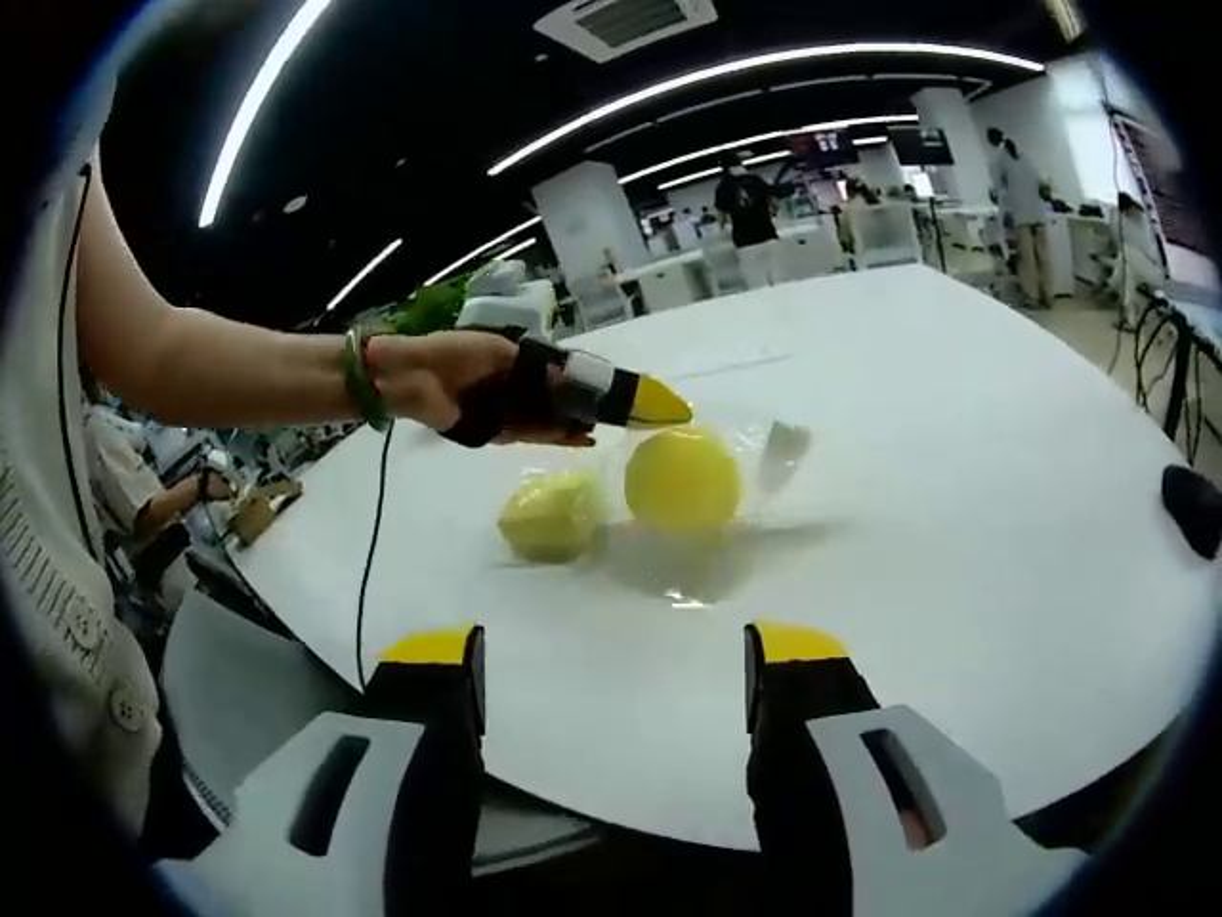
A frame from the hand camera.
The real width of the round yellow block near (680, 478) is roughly 0.081 m.
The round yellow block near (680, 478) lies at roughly 0.273 m from the camera.
